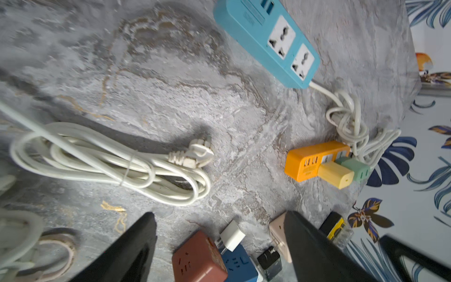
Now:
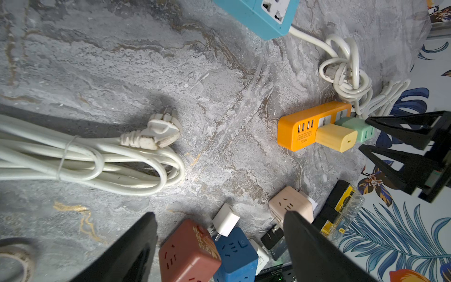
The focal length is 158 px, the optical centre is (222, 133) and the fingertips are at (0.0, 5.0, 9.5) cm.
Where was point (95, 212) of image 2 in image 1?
[130, 214]
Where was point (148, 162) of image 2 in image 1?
[187, 178]
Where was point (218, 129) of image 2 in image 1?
[239, 155]
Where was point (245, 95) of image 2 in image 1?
[264, 129]
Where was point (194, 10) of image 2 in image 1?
[238, 61]
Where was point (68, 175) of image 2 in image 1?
[129, 183]
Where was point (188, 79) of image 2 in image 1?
[224, 112]
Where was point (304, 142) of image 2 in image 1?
[308, 175]
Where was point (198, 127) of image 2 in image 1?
[224, 151]
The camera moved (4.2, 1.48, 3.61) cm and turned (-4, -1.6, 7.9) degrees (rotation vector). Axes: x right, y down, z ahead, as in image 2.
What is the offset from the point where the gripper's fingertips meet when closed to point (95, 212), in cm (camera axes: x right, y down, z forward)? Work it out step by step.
Same point in image 1: (130, 214)
Lens distortion: small
Corrected for the turn = (130, 214) rotated by (4, 1.6, -7.9) degrees = (149, 210)
Parallax in x = 149 - 95 = 54 px
Pixels from centre = 149 - 222 = -73 px
Depth = (focal length · move right - pixels from centre · move ahead) / parallax = (158 · 4.2 - (-73) · 3.61) / 54 = (663.6 - (-263.53)) / 54 = 927.13 / 54 = 17.2 cm
Right of the camera ≈ -13.9 cm
Down from the camera ≈ 8.1 cm
Offset = (right, down, depth) - fingertips = (-13.9, 8.1, 17.2) - (0.0, 5.0, 9.5) = (-13.9, 3.1, 7.7) cm
Between the fingers? no
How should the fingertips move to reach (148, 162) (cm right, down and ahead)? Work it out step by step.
Same point in image 1: (187, 178)
Lens distortion: small
Corrected for the turn = (187, 178) rotated by (4, 1.6, -7.9) degrees = (198, 170)
Parallax in x = 198 - 148 = 50 px
Pixels from centre = 198 - 222 = -24 px
Depth = (focal length · move right - pixels from centre · move ahead) / parallax = (158 · 4.2 - (-24) · 3.61) / 50 = (663.6 - (-86.64)) / 50 = 750.24 / 50 = 15.0 cm
Right of the camera ≈ -7.1 cm
Down from the camera ≈ 2.5 cm
Offset = (right, down, depth) - fingertips = (-7.1, 2.5, 15.0) - (0.0, 5.0, 9.5) = (-7.1, -2.5, 5.5) cm
Between the fingers? no
